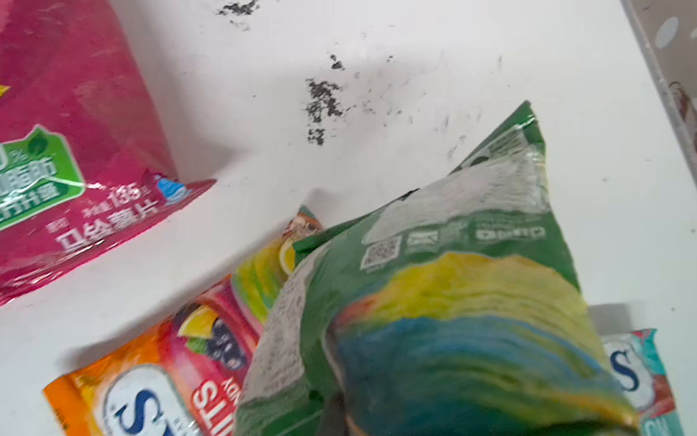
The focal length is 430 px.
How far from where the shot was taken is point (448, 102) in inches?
12.08

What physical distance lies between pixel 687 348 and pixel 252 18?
0.36 metres

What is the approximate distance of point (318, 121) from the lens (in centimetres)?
28.6

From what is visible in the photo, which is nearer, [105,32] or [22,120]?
[22,120]

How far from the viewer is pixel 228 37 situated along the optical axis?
0.949ft

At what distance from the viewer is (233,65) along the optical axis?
0.28m

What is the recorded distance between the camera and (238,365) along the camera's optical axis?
21.0 cm

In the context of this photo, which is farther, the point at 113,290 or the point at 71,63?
the point at 113,290

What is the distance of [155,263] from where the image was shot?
9.77 inches

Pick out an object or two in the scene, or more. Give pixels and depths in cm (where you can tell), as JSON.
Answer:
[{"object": "green pack", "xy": [438, 308]}, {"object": "orange pack", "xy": [140, 428], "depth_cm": 20.5}]

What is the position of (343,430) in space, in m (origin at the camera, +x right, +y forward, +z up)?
(-0.001, 0.083, -0.036)

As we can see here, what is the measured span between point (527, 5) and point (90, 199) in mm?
344

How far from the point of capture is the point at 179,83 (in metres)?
0.28

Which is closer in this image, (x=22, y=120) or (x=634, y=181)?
(x=22, y=120)

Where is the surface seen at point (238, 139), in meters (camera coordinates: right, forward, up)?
(-0.071, 0.274, 0.048)

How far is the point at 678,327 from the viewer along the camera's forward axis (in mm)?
294

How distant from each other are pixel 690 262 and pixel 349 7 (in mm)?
302

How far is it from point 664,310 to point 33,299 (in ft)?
1.26
